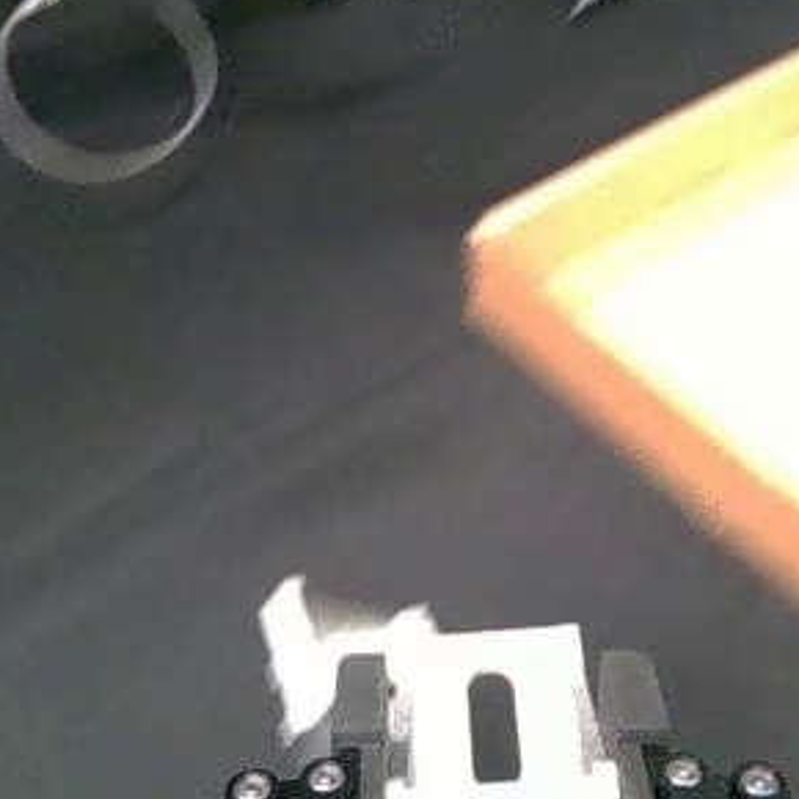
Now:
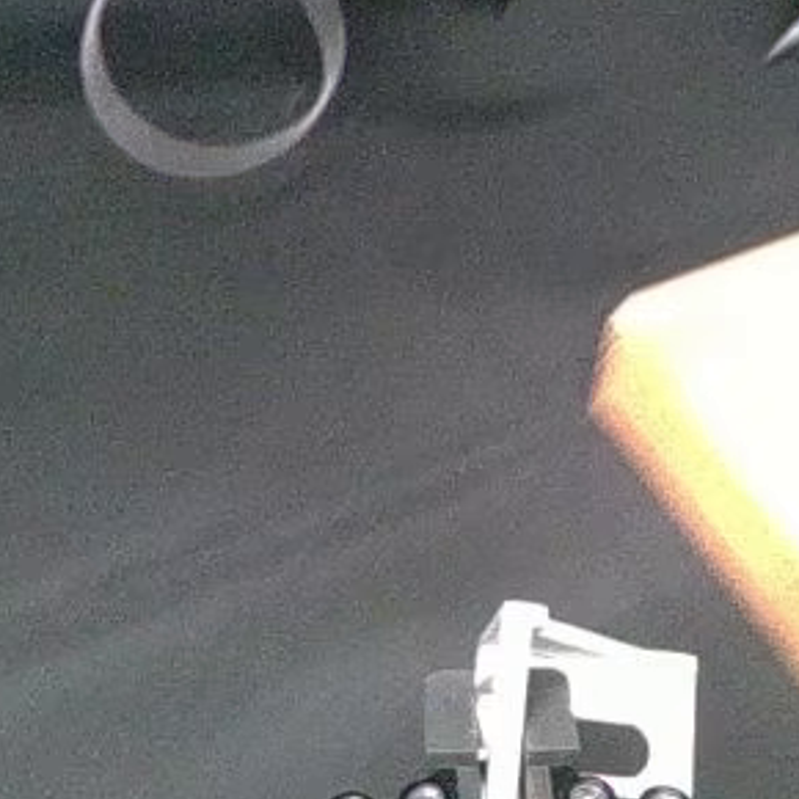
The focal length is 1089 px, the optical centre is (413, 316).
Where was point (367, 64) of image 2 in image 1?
[236, 67]
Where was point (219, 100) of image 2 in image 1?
[104, 121]
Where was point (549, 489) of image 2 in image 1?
[442, 386]
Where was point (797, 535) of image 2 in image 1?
[637, 373]
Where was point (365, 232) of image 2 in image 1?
[253, 211]
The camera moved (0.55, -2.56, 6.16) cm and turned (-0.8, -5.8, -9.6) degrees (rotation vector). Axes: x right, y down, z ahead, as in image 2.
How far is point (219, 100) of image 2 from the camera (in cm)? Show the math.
Match in image 1: (104, 121)
Lens distortion: small
Without the rotation = (104, 121) rotated by (0.8, 5.8, 9.6) degrees = (256, 71)
Parallax in x = 256 − 219 = 37 px
Pixels from centre = 256 − 413 = -157 px
Depth = (focal length × move right − pixels from centre × move ahead) / parallax = (1089 × 0.55 − (-157) × 6.16) / 37 = (598.95 − (-967.12)) / 37 = 1566.07 / 37 = 42.3 cm
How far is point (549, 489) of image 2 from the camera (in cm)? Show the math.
Match in image 1: (442, 386)
Lens distortion: small
Without the rotation = (442, 386) rotated by (0.8, 5.8, 9.6) degrees = (541, 384)
Parallax in y = 384 − 489 = -105 px
Pixels from centre = 384 − 316 = 68 px
Depth = (focal length × move down − pixels from centre × move ahead) / parallax = (1089 × (-2.56) − 68 × 6.16) / (-105) = (-2787.84 − 418.88) / (-105) = -3206.72 / (-105) = 30.5 cm
